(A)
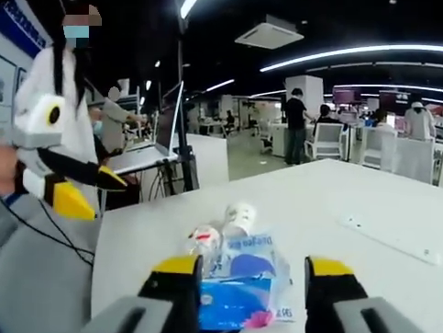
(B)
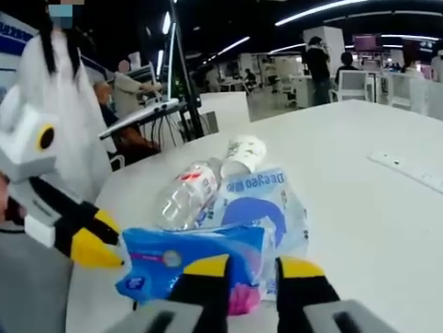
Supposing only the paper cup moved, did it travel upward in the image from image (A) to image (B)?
yes

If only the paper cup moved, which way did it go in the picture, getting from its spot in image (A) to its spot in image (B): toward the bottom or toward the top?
toward the top

